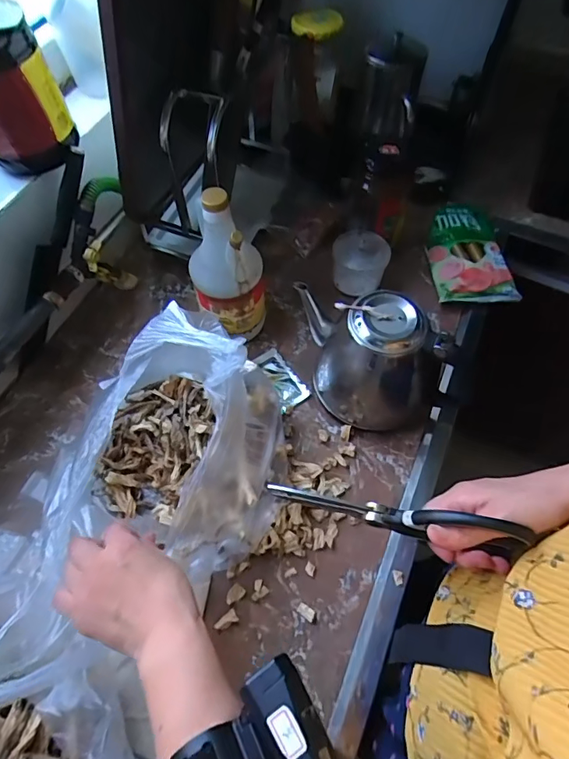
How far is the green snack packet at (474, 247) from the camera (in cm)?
69.4
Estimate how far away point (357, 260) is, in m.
0.626
